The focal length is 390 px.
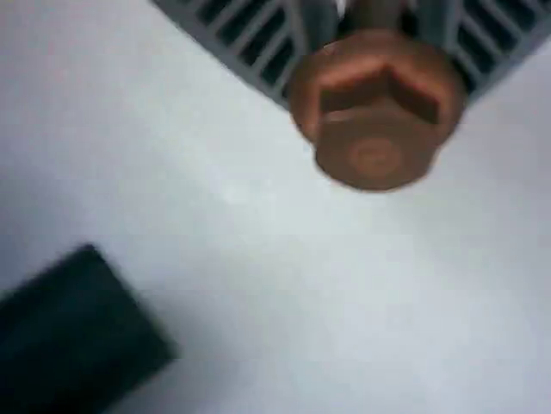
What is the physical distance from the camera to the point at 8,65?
0.451 ft

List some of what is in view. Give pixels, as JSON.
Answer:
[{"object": "brown bolt", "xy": [375, 112]}]

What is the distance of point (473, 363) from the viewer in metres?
0.188
